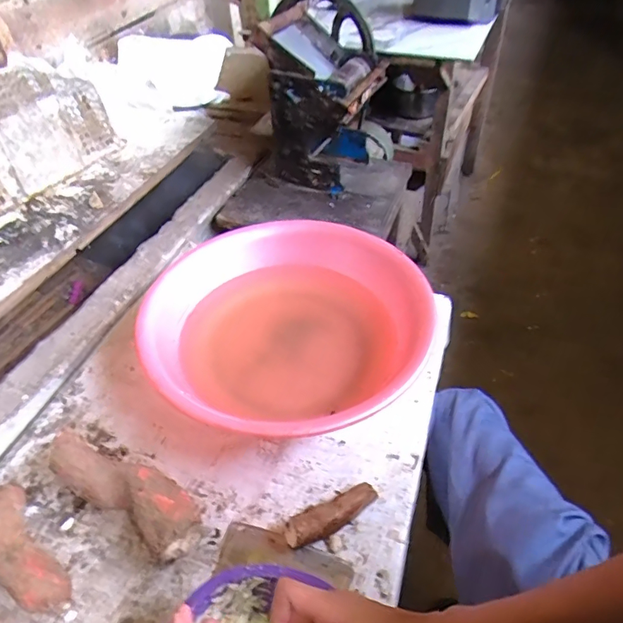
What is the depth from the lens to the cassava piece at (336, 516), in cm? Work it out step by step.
Edges: (285, 539), (377, 493)
Actual size across the view ≈ 12.2 cm
Size in pixels = √((377 − 285)² + (539 − 493)²) = 103 px
Focal length ≈ 470 px
Distance = focal length × actual size ÷ size in pixels = 470 × 12.2 ÷ 103 = 55.7 cm
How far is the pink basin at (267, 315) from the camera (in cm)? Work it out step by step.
Edges: (135, 327), (435, 327)
Actual size across the view ≈ 45.3 cm
Size in pixels = 435 − 135 = 300 px
Distance = focal length × actual size ÷ size in pixels = 470 × 45.3 ÷ 300 = 71.0 cm
